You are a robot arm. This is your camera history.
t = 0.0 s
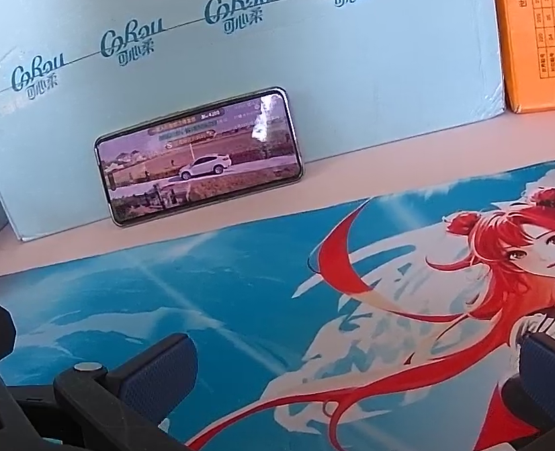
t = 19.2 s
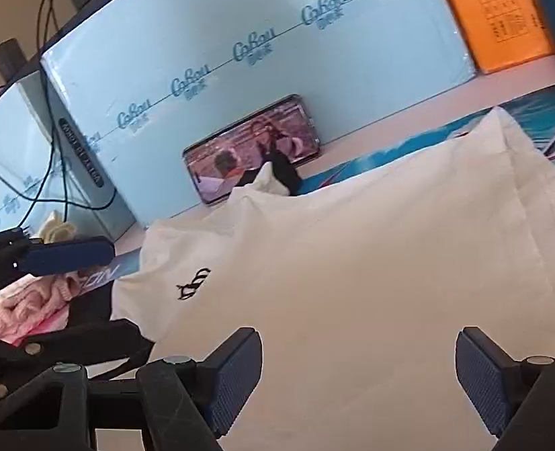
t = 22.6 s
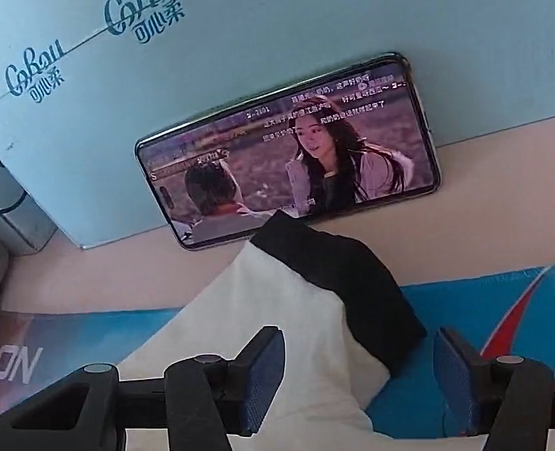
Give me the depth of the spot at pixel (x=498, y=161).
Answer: Roughly 24.5 cm.
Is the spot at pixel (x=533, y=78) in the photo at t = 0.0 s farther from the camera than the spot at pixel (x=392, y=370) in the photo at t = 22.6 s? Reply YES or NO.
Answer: YES.
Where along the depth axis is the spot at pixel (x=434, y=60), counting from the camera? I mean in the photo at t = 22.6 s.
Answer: Roughly 23.3 cm.
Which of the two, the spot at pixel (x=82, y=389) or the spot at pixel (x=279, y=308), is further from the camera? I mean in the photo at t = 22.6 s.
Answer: The spot at pixel (x=279, y=308).
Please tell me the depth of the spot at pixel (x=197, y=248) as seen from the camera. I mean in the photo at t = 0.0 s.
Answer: Roughly 33.8 cm.
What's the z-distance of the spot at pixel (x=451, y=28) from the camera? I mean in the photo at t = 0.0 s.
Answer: Roughly 37.9 cm.
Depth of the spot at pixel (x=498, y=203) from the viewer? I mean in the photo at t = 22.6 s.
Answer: Roughly 22.6 cm.
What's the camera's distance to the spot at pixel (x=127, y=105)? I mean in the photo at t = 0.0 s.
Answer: Roughly 39.4 cm.
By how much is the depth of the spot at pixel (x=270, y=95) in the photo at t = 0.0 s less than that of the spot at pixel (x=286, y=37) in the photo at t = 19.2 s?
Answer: 15.0 cm.
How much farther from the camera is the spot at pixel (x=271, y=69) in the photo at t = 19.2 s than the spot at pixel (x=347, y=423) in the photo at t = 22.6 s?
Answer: 40.1 cm.
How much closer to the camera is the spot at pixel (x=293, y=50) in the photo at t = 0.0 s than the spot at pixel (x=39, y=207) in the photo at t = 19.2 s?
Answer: 35.7 cm.
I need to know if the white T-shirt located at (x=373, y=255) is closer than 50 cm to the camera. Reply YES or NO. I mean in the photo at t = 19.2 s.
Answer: YES.
